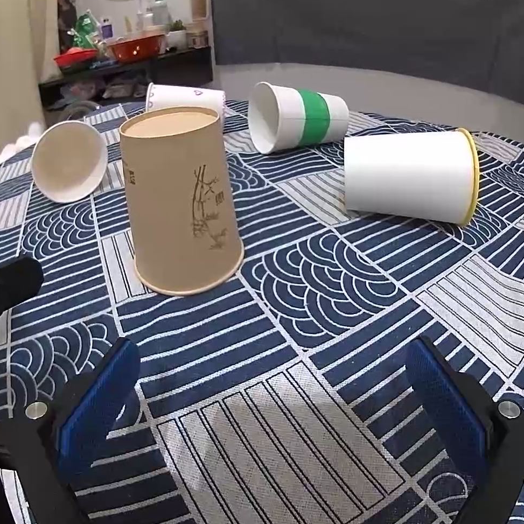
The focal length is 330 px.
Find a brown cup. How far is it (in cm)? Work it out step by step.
Pixel: (187, 240)
Opposite edges: (128, 209), (231, 192)
Apparent span = √((231 - 128)² + (209 - 192)²) = 104 px
True span ≈ 5.3 cm
Distance from the camera = focal length · true span / apparent span = 330 · 5.3 / 104 = 16.8 cm
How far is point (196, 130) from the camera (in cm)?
13.7
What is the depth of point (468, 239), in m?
0.211
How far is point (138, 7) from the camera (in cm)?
93.1
